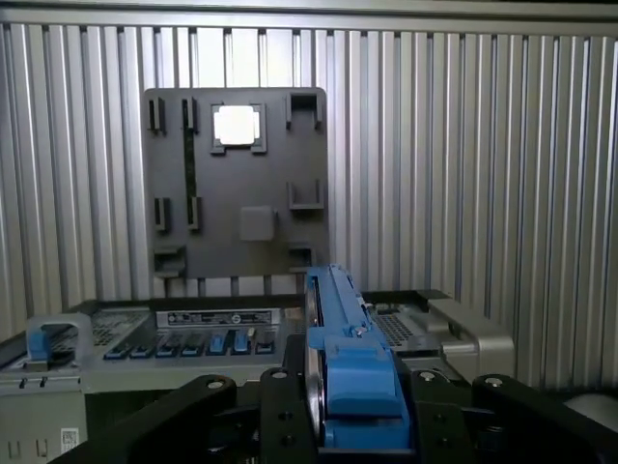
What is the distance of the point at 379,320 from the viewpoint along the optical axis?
402mm

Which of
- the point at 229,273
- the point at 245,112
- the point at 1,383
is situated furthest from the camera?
the point at 229,273

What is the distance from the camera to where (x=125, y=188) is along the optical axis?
0.437 meters

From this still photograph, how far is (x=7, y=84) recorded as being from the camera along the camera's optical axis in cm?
41.7

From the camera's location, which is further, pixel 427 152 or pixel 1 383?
pixel 427 152

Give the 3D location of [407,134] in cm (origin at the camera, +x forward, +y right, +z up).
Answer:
(45.7, 11.8, 12.2)

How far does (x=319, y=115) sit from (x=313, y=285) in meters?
0.275

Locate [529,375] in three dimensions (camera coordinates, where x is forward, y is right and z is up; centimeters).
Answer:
(50.1, 29.1, -18.4)

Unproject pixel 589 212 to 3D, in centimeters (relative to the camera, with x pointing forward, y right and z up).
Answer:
(48.5, 35.9, 3.2)

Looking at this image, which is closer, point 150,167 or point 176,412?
point 176,412

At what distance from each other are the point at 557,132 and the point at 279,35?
0.361 meters

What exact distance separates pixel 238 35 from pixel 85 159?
22.4 cm

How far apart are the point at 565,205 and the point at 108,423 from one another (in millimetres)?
560

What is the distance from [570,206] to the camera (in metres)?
0.482

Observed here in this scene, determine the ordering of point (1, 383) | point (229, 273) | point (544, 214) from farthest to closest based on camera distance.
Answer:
point (544, 214)
point (229, 273)
point (1, 383)

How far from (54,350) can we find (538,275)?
0.536 m

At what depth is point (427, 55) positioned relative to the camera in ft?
1.481

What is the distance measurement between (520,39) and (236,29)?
34.0 centimetres

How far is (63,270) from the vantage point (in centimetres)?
43.9

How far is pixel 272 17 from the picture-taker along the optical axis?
16.94 inches

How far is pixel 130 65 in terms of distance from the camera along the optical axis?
42.6cm

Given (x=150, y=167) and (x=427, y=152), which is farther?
(x=427, y=152)

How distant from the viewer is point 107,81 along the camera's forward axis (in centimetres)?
42.5
